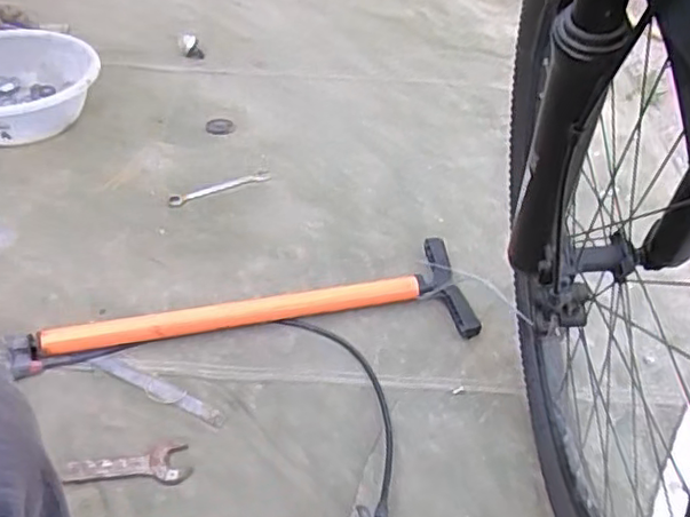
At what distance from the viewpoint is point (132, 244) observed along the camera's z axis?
44.54 inches

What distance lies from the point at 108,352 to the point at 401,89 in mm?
848

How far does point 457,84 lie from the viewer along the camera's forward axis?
1.503 meters

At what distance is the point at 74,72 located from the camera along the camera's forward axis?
145.3 cm

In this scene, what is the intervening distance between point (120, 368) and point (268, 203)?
0.406 metres

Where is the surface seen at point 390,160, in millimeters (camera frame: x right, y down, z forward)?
(87, -185, 1321)

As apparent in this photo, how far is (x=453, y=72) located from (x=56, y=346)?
3.323 feet

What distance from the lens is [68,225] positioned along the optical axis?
1179 millimetres

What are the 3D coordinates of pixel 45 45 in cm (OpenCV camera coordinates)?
(-62.7, -44.6, 146.0)

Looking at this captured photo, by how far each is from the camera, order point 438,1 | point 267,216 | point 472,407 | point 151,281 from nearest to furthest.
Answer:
point 472,407
point 151,281
point 267,216
point 438,1

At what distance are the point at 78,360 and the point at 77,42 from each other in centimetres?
77.6

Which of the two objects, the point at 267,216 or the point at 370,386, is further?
the point at 267,216

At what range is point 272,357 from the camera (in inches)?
38.54

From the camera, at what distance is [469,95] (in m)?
1.461

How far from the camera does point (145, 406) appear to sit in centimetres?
90.6

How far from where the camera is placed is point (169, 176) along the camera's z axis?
1.280 meters

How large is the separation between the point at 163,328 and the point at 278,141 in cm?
52.3

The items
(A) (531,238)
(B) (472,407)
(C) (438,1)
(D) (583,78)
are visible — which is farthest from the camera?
(C) (438,1)

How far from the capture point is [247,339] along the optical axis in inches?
39.43

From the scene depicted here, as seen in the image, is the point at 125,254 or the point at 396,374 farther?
the point at 125,254

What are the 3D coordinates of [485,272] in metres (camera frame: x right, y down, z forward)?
(0.224, 0.023, 1.113)

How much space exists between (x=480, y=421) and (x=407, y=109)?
2.426 feet

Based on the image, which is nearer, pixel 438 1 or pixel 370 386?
pixel 370 386
